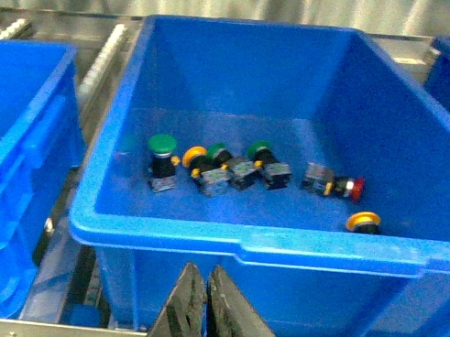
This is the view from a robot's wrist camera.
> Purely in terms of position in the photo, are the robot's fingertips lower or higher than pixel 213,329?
higher
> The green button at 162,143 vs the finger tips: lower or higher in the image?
higher
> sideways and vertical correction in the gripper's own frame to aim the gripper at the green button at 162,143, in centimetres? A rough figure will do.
2 centimeters left / 13 centimeters down
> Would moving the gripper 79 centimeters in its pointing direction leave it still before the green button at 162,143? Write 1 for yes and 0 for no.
0
